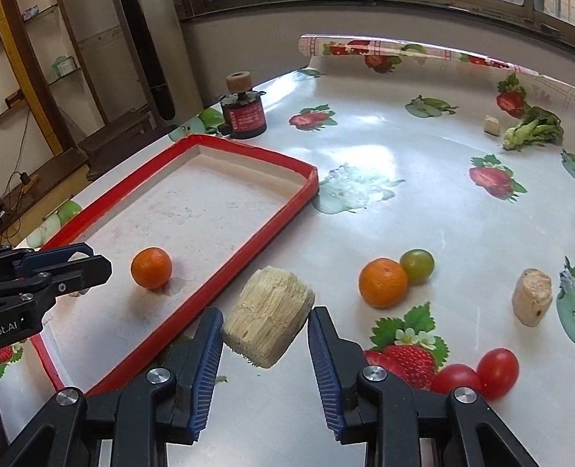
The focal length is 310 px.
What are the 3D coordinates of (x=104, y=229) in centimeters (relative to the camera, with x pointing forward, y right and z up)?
(32.1, -21.4, 0.5)

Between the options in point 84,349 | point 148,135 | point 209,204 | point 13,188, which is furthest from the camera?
point 13,188

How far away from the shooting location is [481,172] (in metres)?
0.309

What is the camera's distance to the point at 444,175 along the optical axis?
313 millimetres

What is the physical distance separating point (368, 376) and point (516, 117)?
54.4 cm

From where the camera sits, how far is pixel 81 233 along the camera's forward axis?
0.307 m

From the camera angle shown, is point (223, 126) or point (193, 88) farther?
point (193, 88)

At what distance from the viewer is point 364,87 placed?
0.511m

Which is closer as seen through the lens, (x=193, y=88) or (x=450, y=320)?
(x=450, y=320)

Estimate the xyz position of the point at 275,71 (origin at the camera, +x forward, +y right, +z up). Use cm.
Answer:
(161.5, -5.3, 92.5)

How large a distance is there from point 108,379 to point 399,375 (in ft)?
0.635

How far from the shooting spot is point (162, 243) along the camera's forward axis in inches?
11.42

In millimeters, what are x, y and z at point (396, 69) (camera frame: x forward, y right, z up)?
(512, 214, 311)

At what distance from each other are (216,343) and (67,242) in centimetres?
30.1

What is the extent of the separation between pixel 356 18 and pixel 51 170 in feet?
6.203

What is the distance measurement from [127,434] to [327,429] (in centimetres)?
14.9

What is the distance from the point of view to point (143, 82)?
5.516 ft

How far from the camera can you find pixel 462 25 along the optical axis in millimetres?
862

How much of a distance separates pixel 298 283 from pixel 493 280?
19.4cm

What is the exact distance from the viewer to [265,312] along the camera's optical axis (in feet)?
0.361

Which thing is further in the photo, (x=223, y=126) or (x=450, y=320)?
(x=223, y=126)

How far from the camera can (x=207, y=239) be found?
28.7cm

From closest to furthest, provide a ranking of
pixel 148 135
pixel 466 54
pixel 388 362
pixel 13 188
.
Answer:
1. pixel 388 362
2. pixel 466 54
3. pixel 148 135
4. pixel 13 188
